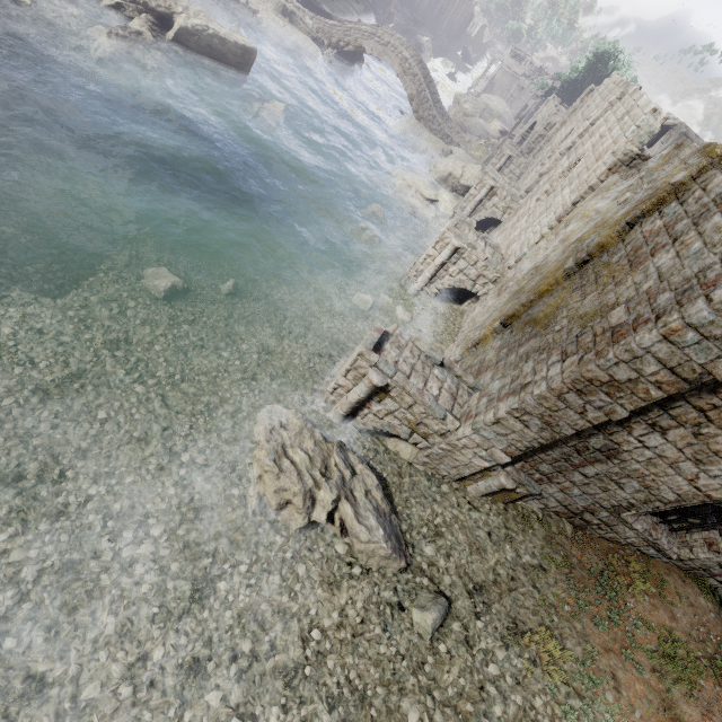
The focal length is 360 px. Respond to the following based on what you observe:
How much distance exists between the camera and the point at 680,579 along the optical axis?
31.3 feet

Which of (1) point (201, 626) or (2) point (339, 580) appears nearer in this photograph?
(1) point (201, 626)

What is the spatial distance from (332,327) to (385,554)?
8.45 m

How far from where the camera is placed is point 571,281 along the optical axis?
34.0 ft

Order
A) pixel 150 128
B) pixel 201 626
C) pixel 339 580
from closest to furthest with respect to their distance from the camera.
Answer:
1. pixel 201 626
2. pixel 339 580
3. pixel 150 128

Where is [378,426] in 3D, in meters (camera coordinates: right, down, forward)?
(0.52, 1.95, 10.66)

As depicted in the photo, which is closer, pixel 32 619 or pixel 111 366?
pixel 32 619

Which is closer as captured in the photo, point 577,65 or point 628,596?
point 628,596

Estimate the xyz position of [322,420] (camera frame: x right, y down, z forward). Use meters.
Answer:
(-1.19, 1.81, 11.05)

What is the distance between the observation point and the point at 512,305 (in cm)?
1209

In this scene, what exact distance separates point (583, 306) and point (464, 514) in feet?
20.8

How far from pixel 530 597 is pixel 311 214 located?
18.4 metres

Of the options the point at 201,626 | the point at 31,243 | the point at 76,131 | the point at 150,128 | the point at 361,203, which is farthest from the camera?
the point at 361,203

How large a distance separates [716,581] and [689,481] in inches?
170

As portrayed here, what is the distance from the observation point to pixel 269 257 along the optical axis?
15.7 m

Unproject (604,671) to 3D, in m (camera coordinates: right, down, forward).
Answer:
(5.36, 6.85, 7.96)

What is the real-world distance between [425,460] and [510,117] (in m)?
64.2

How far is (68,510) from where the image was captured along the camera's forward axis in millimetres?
7328

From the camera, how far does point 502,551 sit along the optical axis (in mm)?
9547

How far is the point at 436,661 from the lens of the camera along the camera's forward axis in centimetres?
760

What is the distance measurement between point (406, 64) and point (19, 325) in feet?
122

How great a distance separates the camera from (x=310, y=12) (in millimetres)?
32281

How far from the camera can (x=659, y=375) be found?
6.42 m
